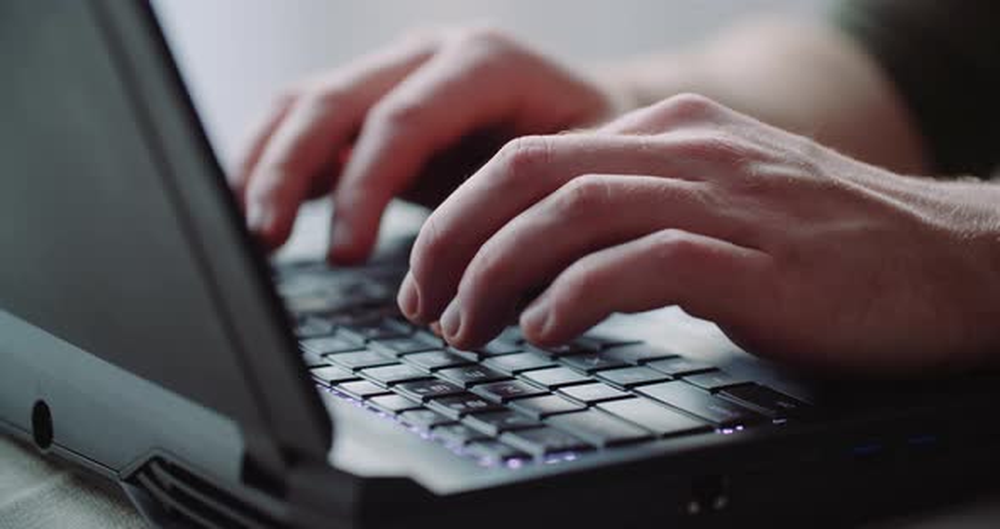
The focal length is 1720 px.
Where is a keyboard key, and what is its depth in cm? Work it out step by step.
Location: (699, 402)
Endpoints: (636, 389), (760, 419)
Size in pixels = √((760 − 636)² + (419 − 389)²) = 128 px
Real size ≈ 3.5 cm
Distance = focal length × real size / size in pixels = 1720 × 3.5 / 128 = 47.0 cm
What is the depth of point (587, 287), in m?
0.471
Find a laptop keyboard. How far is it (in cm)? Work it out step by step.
Location: (522, 385)
Endpoints: (304, 355), (807, 416)
Size in pixels = √((807 − 304)² + (416 − 355)²) = 507 px
Real size ≈ 14.5 cm
Distance = focal length × real size / size in pixels = 1720 × 14.5 / 507 = 49.2 cm
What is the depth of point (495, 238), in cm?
48.9
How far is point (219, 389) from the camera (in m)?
0.417
